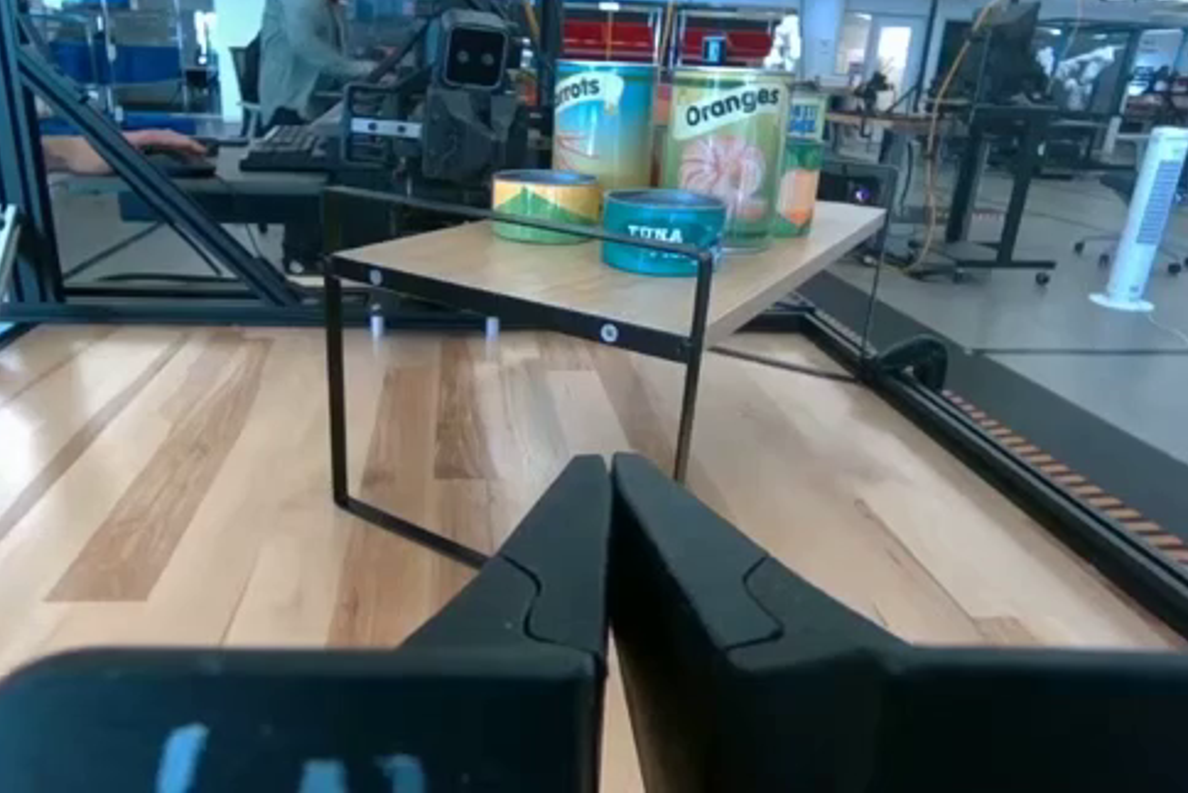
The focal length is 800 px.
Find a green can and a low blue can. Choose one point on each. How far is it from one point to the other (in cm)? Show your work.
Green can: pixel (730, 101), depth ≈ 43.1 cm
Low blue can: pixel (654, 214), depth ≈ 39.3 cm
Difference across the image ≈ 8.3 cm
Depth difference = 43.1 - 39.3 = 3.8 cm
Total distance = √(difference across the image² + depth difference²) = √(8.3² + 3.8²) = 9.1 cm
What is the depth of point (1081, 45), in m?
3.91
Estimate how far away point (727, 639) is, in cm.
6.1
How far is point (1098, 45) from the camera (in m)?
3.88
